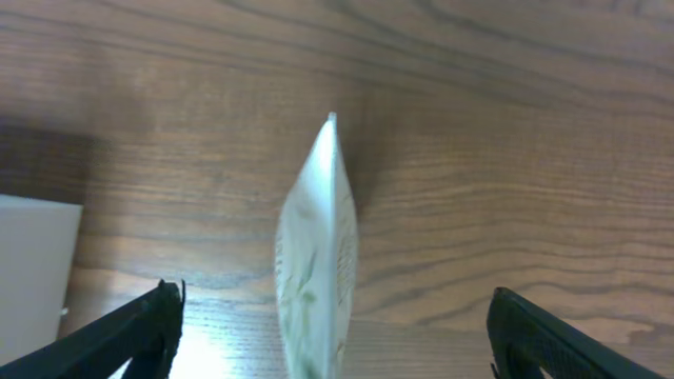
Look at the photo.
the surface at [275, 216] range from camera (centimeters) = 27.2
distance from the surface at [160, 361] to the surface at [612, 197] (centimeters) = 35.0
measured depth of the surface at [616, 158] (centimeters) = 29.2
the surface at [502, 166]–the surface at [616, 158] distance (centimeters) = 10.3
depth to the surface at [509, 85] (centimeters) = 29.0
